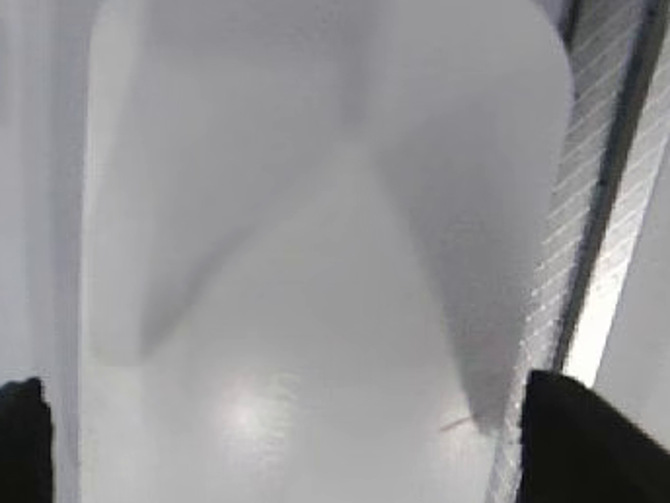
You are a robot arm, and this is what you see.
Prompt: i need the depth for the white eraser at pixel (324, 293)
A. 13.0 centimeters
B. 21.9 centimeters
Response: A

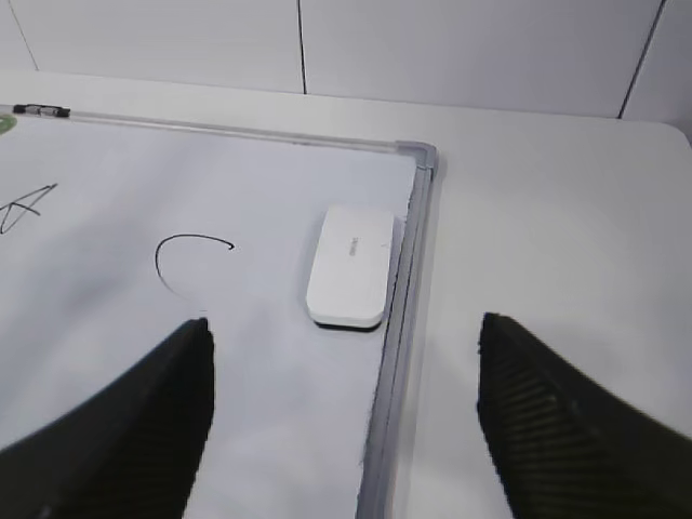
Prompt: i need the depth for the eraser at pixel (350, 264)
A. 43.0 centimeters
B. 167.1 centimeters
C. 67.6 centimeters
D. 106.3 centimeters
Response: A

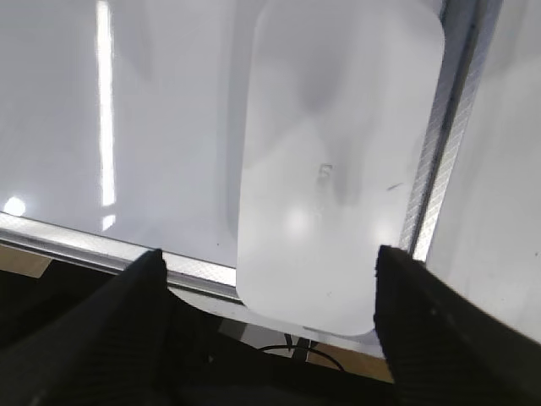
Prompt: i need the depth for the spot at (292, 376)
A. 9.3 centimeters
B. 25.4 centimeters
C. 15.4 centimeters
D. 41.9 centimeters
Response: B

